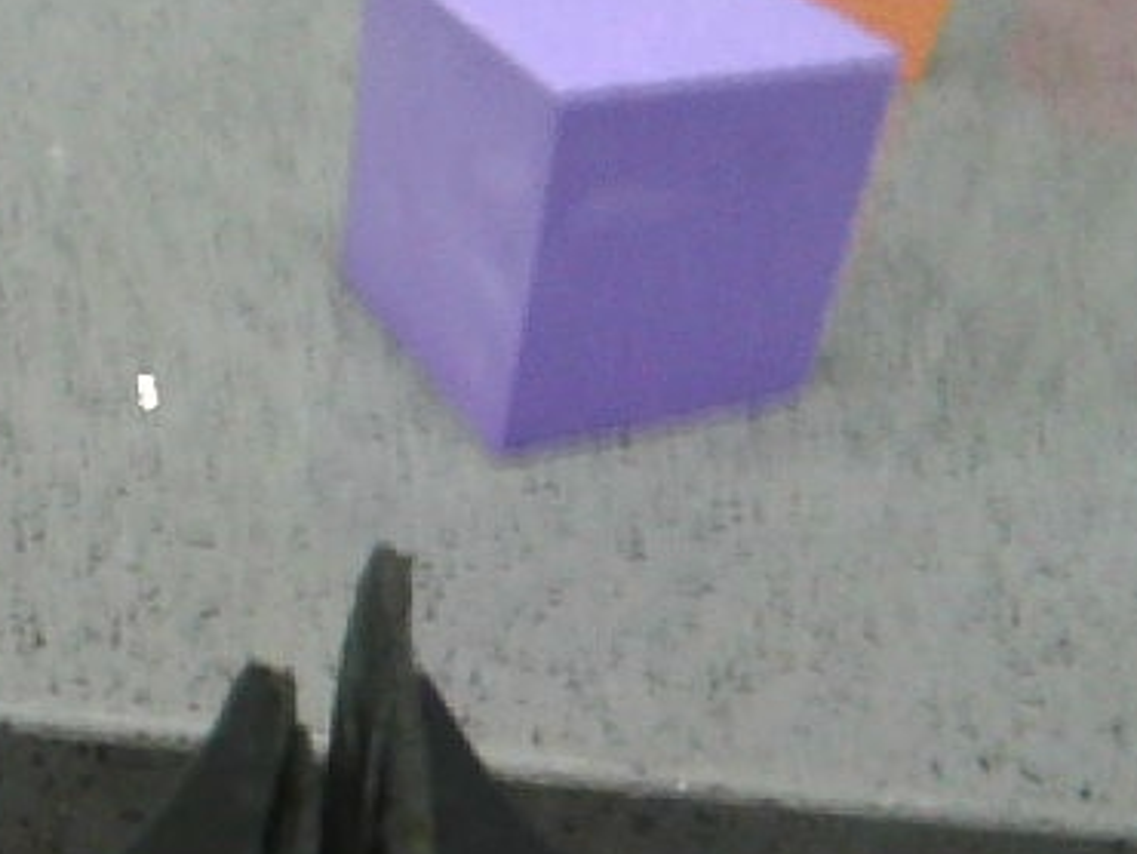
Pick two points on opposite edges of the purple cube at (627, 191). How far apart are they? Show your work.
True size ~ 8.1 cm
Opposite edges: (352, 170), (854, 210)
Apparent size = sqrt((854 - 352)**2 + (210 - 170)**2) = 504 px
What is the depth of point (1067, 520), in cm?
23.3
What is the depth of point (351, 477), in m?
0.225
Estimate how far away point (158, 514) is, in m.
0.214
